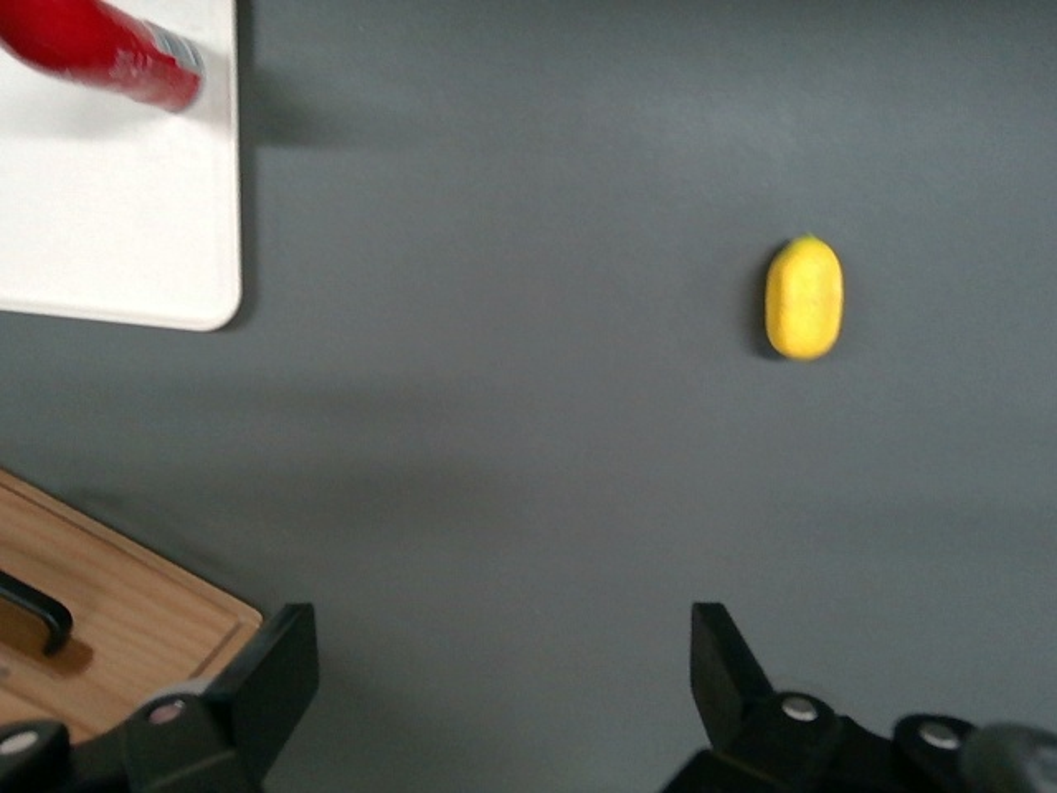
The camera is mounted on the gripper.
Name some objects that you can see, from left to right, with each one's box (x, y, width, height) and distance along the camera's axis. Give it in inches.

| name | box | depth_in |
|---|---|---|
| red bottle | [0, 0, 203, 111] | 14.0 |
| wooden board | [0, 471, 261, 269] | 18.8 |
| white tray | [0, 0, 241, 330] | 18.5 |
| yellow oval object | [765, 236, 79, 124] | 17.1 |

